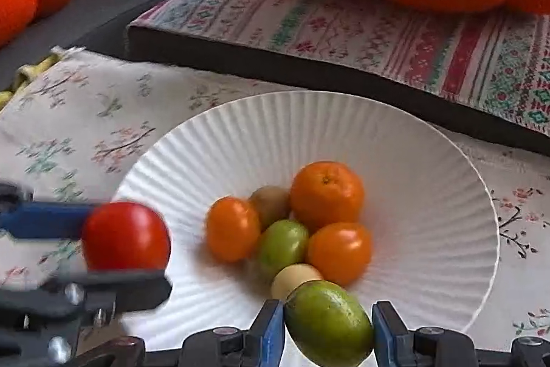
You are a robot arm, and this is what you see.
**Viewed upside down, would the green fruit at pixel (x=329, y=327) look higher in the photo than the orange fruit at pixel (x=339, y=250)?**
yes

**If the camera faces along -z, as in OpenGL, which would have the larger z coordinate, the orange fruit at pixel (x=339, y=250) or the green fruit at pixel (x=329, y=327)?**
the green fruit

